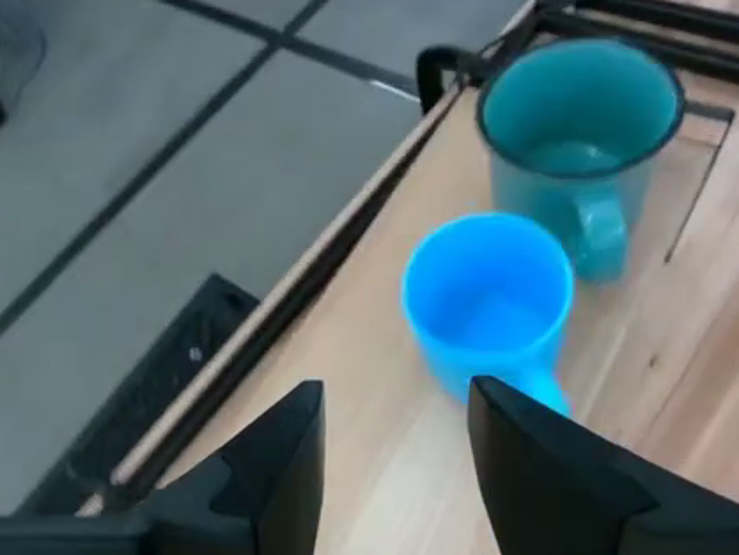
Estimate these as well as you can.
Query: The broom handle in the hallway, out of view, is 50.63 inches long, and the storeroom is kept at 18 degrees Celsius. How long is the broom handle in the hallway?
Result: The broom handle is 50.63 inches long.
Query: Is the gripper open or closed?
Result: Open
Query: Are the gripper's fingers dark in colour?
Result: Yes, they are.
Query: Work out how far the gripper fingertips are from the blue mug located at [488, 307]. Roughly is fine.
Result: ~29 centimeters.
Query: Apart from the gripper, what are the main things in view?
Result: Bright blue mug, teal mug, wooden surface, grey floor
